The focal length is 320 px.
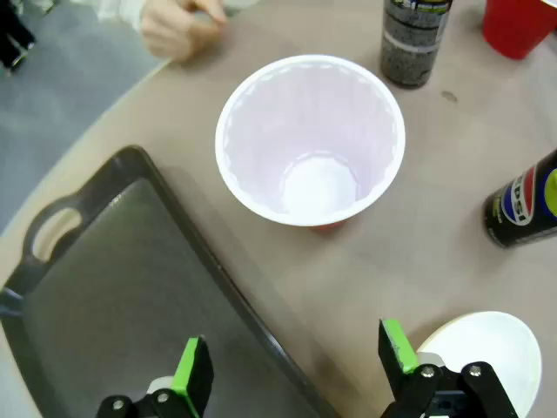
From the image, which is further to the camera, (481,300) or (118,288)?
(118,288)

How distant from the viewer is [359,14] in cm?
28.7

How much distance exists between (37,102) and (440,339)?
2136 mm

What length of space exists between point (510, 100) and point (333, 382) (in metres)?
0.31

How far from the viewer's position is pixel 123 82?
1322mm

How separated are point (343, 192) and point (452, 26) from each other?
9.31 inches

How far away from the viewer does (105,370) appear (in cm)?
24.8

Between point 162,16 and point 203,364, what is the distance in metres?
0.29

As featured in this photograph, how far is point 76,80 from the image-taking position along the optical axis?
1.39 metres

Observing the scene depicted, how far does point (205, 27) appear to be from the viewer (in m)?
0.26

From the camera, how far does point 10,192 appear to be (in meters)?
1.32

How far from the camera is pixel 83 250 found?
28.0 centimetres

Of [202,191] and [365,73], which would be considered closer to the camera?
[365,73]

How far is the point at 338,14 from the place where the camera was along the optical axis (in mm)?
291

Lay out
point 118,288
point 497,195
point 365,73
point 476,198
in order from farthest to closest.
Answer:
point 118,288 > point 476,198 > point 497,195 > point 365,73

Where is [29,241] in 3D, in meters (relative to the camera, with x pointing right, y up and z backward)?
(-0.270, -0.030, -0.266)

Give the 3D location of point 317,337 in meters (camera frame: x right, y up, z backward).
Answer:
(0.030, -0.095, -0.229)

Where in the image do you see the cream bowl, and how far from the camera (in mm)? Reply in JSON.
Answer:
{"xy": [487, 349], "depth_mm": 164}
